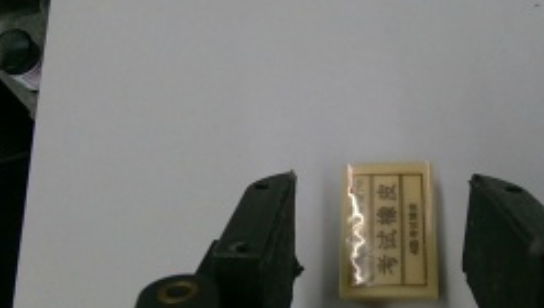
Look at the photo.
Tell me which of the point at (421, 254) and the point at (514, 282) sits nearer to the lens.
the point at (514, 282)

Which of the point at (375, 141) and the point at (393, 271) is the camera farther from?
the point at (375, 141)

Which lies at the greater depth: the point at (375, 168) or the point at (7, 159)?
the point at (7, 159)

What is the distance between the camera and the point at (351, 300)? No need to be exact. Say it as you would aloud.
five inches

